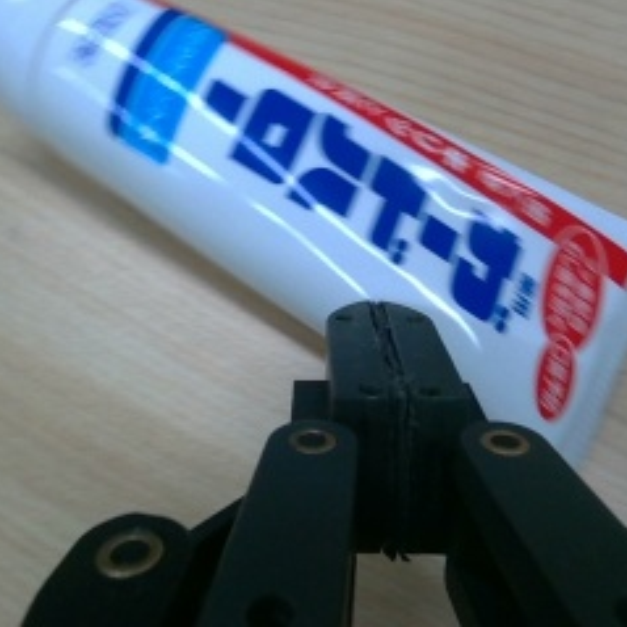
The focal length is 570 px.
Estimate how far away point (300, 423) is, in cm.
7.5
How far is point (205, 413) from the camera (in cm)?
12.1
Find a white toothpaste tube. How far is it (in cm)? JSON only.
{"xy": [321, 192], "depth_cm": 11.7}
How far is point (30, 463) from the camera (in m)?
0.120
